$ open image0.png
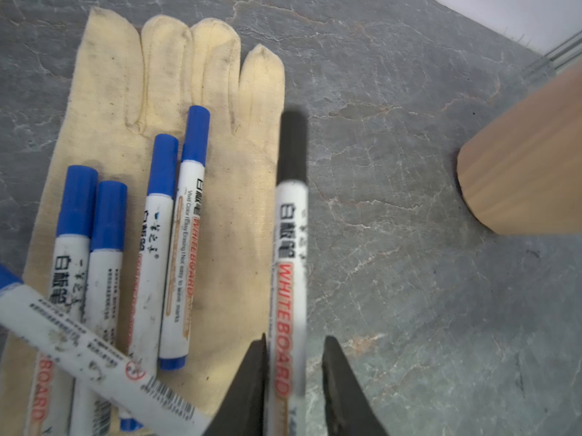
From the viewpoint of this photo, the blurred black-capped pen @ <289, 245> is 8.1 cm away.
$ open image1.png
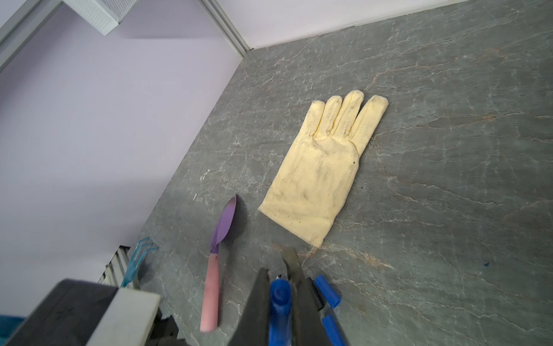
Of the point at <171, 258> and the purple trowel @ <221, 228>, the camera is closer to the purple trowel @ <221, 228>.
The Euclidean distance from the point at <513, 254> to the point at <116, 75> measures 76.6 cm.
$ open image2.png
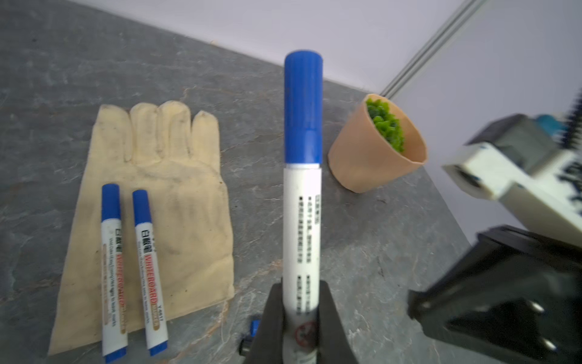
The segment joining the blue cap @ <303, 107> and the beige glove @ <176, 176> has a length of 22.6 cm.
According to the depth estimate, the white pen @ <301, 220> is 6.5 cm from the camera.
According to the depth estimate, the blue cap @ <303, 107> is 6.2 cm from the camera.
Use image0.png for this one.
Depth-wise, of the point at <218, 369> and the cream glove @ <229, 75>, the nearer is the point at <218, 369>.
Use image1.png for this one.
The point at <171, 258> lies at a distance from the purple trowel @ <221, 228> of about 18.4 cm.
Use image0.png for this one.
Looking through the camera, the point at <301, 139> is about 9.1 cm away.
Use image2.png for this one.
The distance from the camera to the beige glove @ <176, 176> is 23.8 cm.
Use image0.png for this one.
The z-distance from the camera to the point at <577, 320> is 29.0 cm.
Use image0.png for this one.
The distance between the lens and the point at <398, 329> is 19.5 cm.
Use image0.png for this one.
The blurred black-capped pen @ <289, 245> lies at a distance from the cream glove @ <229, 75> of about 15.1 cm.
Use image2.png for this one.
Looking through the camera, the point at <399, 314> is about 30.8 cm away.
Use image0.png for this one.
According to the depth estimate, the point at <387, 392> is 17.8 cm from the camera.
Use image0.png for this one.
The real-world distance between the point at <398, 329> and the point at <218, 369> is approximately 13.7 cm.
